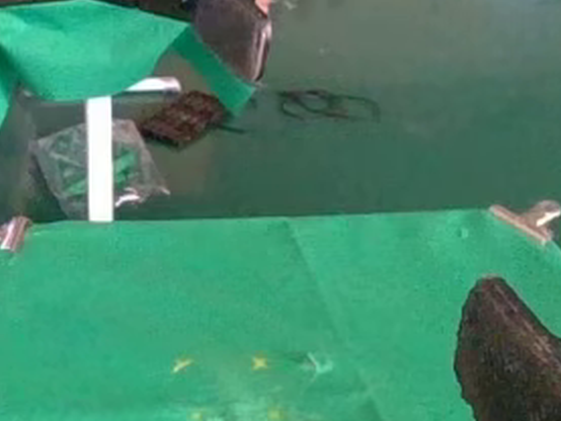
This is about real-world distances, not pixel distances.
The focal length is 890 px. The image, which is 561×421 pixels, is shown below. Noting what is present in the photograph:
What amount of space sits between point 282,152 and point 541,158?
683mm

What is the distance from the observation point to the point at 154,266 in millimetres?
842

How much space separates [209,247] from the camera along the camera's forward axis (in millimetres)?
877

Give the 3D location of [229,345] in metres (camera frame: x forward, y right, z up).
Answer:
(0.755, -0.045, -0.115)

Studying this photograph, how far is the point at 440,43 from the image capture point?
10.254ft

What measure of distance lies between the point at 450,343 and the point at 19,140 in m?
1.973

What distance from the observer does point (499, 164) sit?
8.113ft

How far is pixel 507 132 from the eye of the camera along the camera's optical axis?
262.2 centimetres

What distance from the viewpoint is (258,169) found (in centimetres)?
233.4

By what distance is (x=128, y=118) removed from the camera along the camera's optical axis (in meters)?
2.523

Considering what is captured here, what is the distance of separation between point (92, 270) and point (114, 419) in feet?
0.660

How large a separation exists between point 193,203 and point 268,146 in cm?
37.6

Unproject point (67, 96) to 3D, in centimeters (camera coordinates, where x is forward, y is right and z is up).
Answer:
(173.5, -42.7, 23.0)

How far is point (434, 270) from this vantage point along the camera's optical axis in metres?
0.881

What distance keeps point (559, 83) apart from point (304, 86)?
778 mm

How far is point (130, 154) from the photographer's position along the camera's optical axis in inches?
91.55

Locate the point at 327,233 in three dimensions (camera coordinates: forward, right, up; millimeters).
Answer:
(920, 42, -24)

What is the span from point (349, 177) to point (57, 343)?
167.5cm
